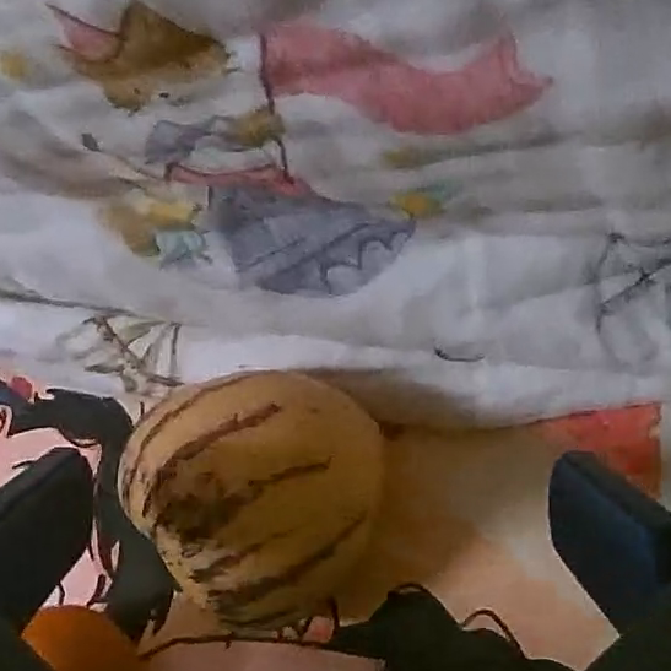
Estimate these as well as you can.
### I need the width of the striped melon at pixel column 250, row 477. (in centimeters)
5.1 centimeters.

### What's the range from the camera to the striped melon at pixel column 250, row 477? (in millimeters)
166 millimeters.

